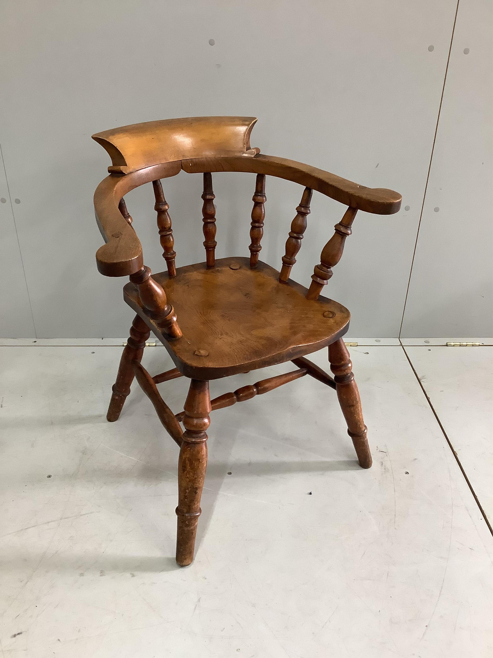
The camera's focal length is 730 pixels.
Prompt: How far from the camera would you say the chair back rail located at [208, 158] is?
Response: Looks like 61.4 in.

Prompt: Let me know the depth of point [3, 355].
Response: That's 78.9 in.

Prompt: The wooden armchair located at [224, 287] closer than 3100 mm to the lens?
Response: Yes

